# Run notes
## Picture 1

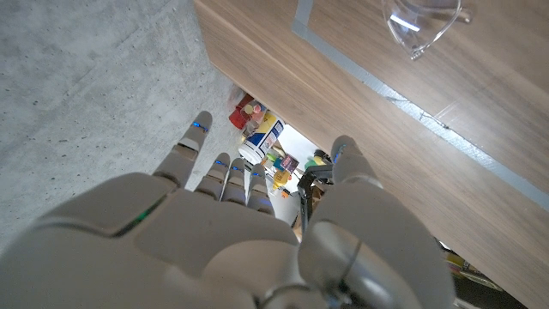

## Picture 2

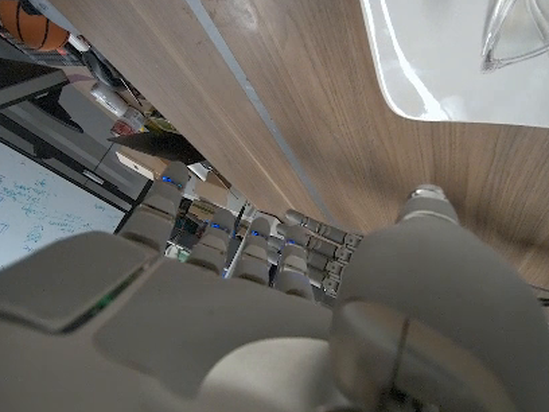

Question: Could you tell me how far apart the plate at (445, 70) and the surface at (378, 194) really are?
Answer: about 25.6 cm

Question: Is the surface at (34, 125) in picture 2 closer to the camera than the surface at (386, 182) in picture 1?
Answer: no

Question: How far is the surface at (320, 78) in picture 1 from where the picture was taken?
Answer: about 31.1 cm

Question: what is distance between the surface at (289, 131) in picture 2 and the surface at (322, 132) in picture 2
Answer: about 5.4 cm

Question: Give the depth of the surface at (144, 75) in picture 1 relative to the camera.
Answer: about 37.8 cm

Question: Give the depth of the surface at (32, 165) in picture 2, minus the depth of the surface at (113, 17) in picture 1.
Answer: 143.6 cm

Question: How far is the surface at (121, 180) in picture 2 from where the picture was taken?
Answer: about 208.6 cm

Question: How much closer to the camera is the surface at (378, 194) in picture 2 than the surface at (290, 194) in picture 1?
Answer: 172.4 cm

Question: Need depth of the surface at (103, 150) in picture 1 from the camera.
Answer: about 40.0 cm

